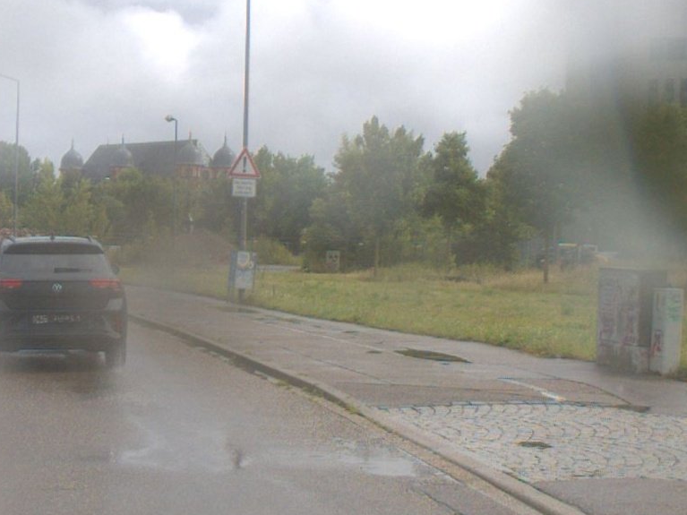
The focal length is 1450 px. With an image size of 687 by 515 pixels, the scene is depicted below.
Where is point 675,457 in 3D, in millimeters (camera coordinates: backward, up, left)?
(-10615, -1345, -2324)

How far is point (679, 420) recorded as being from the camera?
12638 mm

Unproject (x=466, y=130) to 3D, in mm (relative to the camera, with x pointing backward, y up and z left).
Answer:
(-76122, 6282, -6263)

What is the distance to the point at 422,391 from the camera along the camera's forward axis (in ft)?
46.6

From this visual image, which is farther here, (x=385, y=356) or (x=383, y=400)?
(x=385, y=356)

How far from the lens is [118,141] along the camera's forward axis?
3564 centimetres

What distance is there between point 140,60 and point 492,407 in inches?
937

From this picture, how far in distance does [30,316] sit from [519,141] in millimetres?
38237

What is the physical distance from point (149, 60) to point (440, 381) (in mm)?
22168

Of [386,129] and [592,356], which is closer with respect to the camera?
[592,356]

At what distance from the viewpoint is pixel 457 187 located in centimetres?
7390

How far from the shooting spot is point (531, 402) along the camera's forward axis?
13.5m

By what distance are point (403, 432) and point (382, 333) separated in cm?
1095

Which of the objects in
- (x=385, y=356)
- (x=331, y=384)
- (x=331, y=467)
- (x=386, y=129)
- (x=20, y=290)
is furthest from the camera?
(x=386, y=129)

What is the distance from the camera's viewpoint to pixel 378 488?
358 inches

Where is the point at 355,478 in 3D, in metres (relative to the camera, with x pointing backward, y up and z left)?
(-9.50, -1.37, -0.07)

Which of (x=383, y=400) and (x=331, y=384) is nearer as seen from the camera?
(x=383, y=400)

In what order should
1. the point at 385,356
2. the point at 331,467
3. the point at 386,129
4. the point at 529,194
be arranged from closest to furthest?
the point at 331,467
the point at 385,356
the point at 529,194
the point at 386,129

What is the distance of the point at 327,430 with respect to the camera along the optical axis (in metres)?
12.1

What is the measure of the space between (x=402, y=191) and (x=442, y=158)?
1159 cm

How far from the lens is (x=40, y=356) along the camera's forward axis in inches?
640

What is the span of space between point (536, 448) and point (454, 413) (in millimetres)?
2104

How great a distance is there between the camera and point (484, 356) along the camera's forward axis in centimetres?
1823
